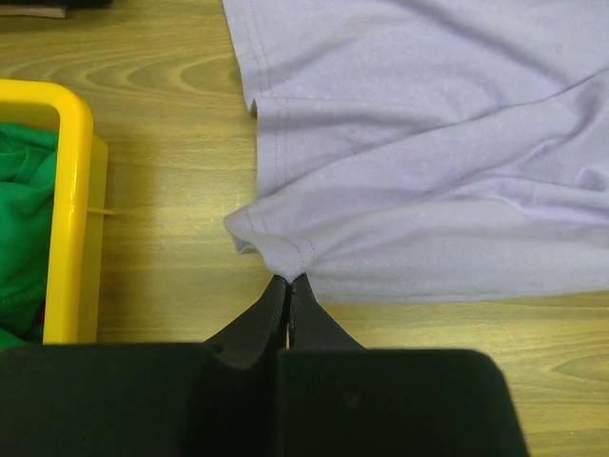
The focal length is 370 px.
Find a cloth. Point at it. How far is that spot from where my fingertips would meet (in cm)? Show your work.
Where the fingertips would meet: at (290, 280), depth ≈ 14.9 cm
Cloth: at (29, 149), depth ≈ 20.2 cm
Forward = object depth - fingertip depth = 20.2 - 14.9 = 5.3 cm
Right of the fingertips ≈ -14.6 cm
Down from the fingertips ≈ -6.4 cm
Straight-line distance = √(forward² + right² + down²) = √(5.3² + (-14.6)² + (-6.4)²) = 16.8 cm
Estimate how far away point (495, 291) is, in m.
0.253
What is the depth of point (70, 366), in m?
0.032
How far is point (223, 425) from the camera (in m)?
0.046
